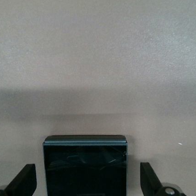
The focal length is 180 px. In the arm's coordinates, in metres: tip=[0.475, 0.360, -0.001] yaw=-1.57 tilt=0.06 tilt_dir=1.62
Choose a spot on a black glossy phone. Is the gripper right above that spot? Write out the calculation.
Black glossy phone: pixel (84, 175)
Spot straight below the gripper: (88, 166)
Offset right in the picture ≈ -0.001 m
Offset up in the picture ≈ 0.001 m
Picture right, in the arm's axes = (cos(yaw), sin(yaw)) = (cos(-1.57), sin(-1.57)) = (0.001, -1.000)
Picture up, in the arm's axes = (-sin(yaw), cos(yaw)) = (1.000, 0.001)
Move = offset right × picture right + offset up × picture up = -0.001 × (0.001, -1.000) + 0.001 × (1.000, 0.001) = (0.001, 0.001) m
Target = tip + move = (0.475, 0.360) + (0.001, 0.001) = (0.476, 0.361) m
Distance to move = √(0.001² + 0.001²) = 0.001 m
Lined up (within 0.02 m)? 0.001 < 0.02, so yes
